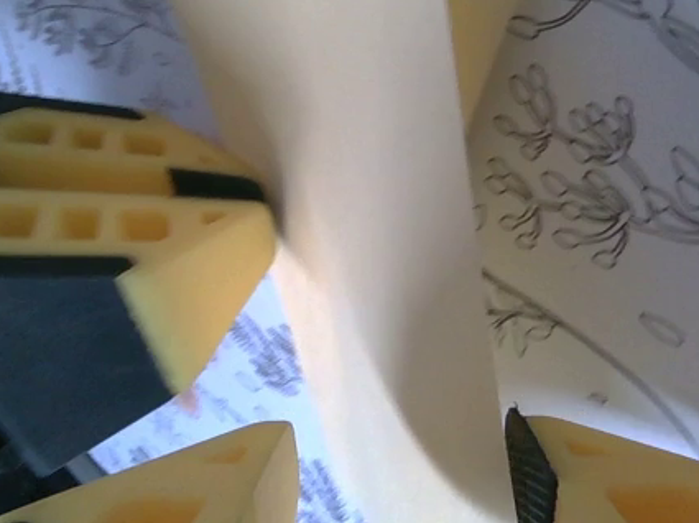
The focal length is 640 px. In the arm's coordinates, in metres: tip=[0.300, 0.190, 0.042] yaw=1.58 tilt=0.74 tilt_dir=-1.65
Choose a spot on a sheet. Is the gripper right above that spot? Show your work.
Sheet: at (346, 56)
Going straight down, the gripper lands at: (526, 348)
Gap right in the picture ≈ -0.039 m
Gap up in the picture ≈ 0.049 m
Picture right, in the arm's axes = (cos(yaw), sin(yaw)) = (cos(1.58), sin(1.58)) = (-0.009, 1.000)
Picture up, in the arm's axes = (-sin(yaw), cos(yaw)) = (-1.000, -0.009)
Move = gap right × picture right + gap up × picture up = -0.039 × (-0.009, 1.000) + 0.049 × (-1.000, -0.009) = (-0.049, -0.039) m
Target = tip + move = (0.300, 0.190) + (-0.049, -0.039) = (0.251, 0.151) m
Length of the move = √((-0.049)² + (-0.039)²) = 0.063 m
Lined up (within 0.02 m)? 0.063 ≥ 0.02, so no
